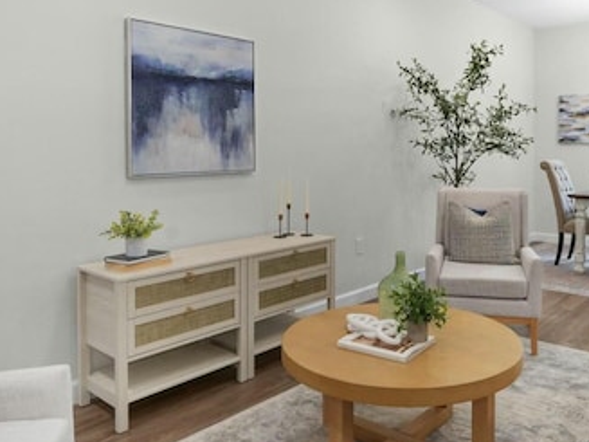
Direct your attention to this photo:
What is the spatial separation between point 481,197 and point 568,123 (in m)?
3.57

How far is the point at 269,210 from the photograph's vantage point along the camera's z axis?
3.75m

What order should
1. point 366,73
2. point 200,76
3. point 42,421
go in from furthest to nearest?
1. point 366,73
2. point 200,76
3. point 42,421

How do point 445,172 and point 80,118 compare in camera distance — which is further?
point 445,172

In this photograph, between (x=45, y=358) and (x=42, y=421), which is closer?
(x=42, y=421)

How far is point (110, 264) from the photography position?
284 cm

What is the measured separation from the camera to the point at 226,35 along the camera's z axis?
3.35 metres

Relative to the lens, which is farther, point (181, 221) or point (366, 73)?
point (366, 73)

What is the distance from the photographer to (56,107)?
9.09 feet

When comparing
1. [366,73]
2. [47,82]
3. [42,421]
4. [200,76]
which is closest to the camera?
[42,421]

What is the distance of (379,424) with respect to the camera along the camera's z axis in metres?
2.44

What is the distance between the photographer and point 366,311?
2.63 meters

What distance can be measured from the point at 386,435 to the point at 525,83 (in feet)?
18.0

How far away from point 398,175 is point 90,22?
8.93 feet

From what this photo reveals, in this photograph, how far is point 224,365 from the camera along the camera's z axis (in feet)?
10.1

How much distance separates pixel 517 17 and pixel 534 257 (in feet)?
13.0

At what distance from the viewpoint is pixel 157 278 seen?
273 cm

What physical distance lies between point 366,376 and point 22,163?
1.83m

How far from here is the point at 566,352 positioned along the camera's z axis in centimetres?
321

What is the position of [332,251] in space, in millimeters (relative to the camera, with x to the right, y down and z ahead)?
(256, 180, 3587)

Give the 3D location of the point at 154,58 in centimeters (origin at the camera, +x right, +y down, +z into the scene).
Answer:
(-75, -89, 305)

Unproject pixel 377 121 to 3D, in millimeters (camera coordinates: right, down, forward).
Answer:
(682, -813, 4417)

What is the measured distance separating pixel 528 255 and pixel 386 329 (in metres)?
1.51
